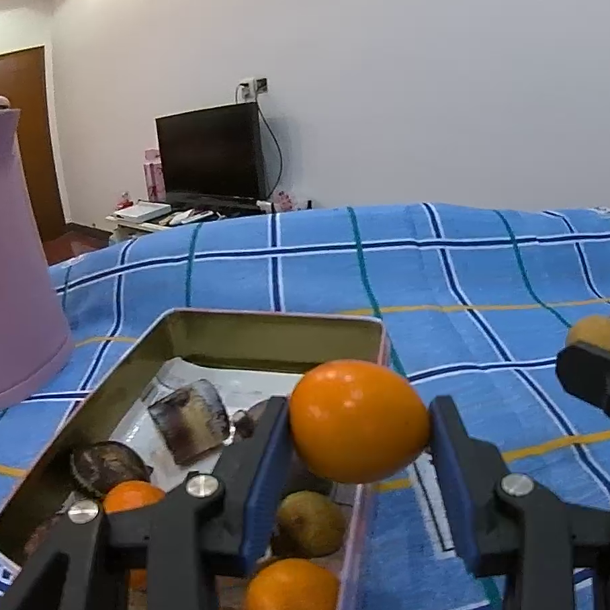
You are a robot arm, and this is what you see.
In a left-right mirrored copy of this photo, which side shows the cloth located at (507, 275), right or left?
left

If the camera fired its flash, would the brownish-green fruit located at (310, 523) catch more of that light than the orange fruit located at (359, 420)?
no

